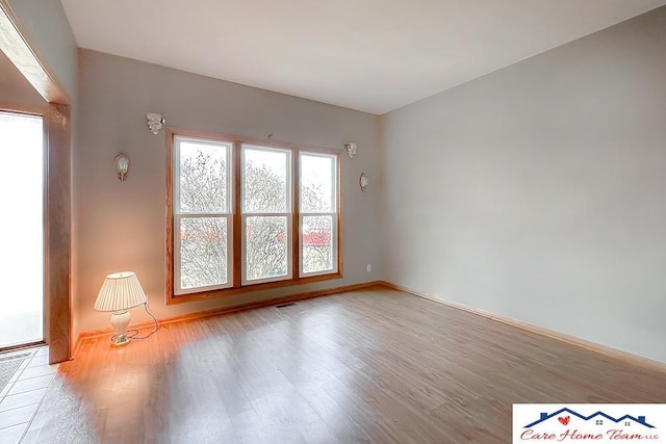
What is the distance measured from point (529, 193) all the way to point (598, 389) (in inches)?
75.4

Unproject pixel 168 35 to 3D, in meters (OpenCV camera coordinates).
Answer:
(-1.57, -1.77, 2.83)

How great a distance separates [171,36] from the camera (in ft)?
9.35

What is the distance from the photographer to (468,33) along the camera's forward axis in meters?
2.81

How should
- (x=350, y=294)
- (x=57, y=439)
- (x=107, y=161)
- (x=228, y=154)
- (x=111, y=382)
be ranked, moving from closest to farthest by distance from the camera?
1. (x=57, y=439)
2. (x=111, y=382)
3. (x=107, y=161)
4. (x=228, y=154)
5. (x=350, y=294)

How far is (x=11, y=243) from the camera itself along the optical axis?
116 inches

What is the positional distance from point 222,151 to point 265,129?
68 cm

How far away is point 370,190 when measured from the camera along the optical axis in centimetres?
524

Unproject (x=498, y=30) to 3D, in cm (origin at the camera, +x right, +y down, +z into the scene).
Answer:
(153, -177, 276)

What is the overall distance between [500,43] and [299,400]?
3666 mm

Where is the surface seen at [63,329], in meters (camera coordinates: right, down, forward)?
(-2.31, 0.92, 2.56)

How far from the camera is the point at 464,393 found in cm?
211

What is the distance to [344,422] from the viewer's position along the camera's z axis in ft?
5.98

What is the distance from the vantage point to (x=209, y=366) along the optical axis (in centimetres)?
250

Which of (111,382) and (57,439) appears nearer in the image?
(57,439)

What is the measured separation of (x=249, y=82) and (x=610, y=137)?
395 centimetres

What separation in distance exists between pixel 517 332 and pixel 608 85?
2.55m

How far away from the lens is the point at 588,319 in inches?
113

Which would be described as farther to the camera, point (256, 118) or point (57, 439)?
point (256, 118)

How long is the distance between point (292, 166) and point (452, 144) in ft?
7.42

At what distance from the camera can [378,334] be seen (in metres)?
3.18

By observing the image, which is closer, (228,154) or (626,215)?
(626,215)

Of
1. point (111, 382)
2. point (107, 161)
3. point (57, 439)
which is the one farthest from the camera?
point (107, 161)
